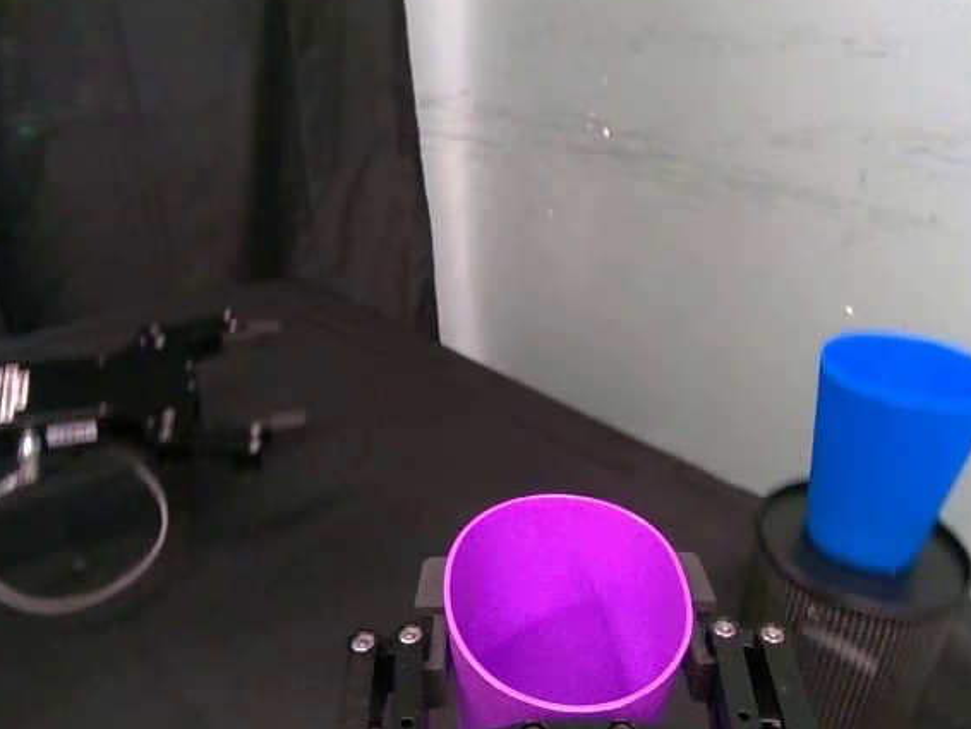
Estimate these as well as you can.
What is the length of the blue cup at its widest or tallest, whichever is longer? (Unit: centimetres) Format: JSON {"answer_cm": 9.7}
Distance of the blue cup from the lens? (Unit: centimetres) Format: JSON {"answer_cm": 23.0}
